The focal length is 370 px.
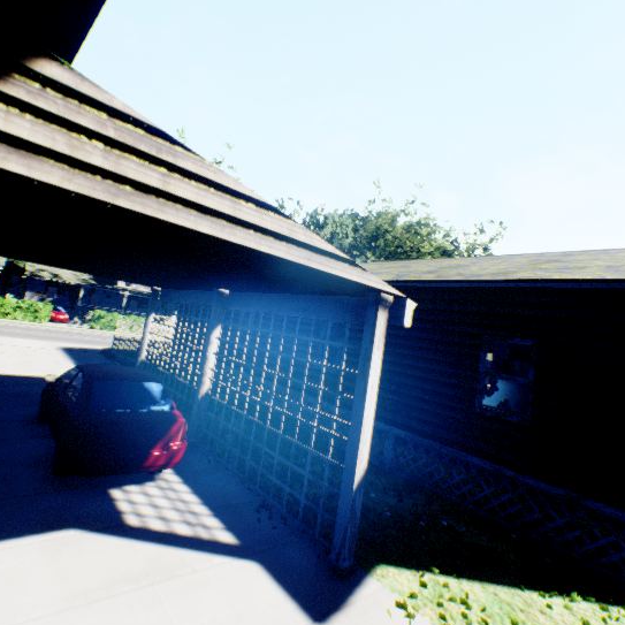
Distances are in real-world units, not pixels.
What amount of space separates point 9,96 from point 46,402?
7.59 metres

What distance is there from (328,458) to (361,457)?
68cm

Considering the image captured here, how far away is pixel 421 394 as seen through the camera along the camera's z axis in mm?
8878

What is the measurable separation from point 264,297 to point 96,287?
148 ft

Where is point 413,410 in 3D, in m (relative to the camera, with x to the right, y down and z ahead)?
(2.39, 2.29, 8.97)

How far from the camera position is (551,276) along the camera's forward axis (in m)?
6.25

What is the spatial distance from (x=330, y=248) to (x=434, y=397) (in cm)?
574

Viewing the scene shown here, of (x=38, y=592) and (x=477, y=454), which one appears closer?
(x=38, y=592)

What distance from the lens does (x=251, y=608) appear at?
412 cm

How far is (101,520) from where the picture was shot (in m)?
5.14

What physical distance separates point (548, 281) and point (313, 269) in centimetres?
429

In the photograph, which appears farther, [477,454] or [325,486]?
[477,454]

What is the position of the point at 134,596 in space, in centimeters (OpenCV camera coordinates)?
(-186, 295, 396)

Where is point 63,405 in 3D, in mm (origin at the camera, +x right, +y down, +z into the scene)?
(-4501, 1672, 6611)

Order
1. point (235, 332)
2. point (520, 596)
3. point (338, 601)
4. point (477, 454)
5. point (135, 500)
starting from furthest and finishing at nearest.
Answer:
point (235, 332) > point (477, 454) > point (135, 500) > point (520, 596) > point (338, 601)

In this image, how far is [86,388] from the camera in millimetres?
6461

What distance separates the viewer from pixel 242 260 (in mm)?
4271

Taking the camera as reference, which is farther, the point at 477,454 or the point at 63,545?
the point at 477,454

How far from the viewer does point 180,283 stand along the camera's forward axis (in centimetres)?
921

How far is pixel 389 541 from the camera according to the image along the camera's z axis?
19.8 feet

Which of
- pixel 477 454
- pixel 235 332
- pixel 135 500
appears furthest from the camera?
pixel 235 332

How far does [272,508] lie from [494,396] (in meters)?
14.1

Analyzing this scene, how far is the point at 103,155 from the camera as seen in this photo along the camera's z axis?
2.65 m
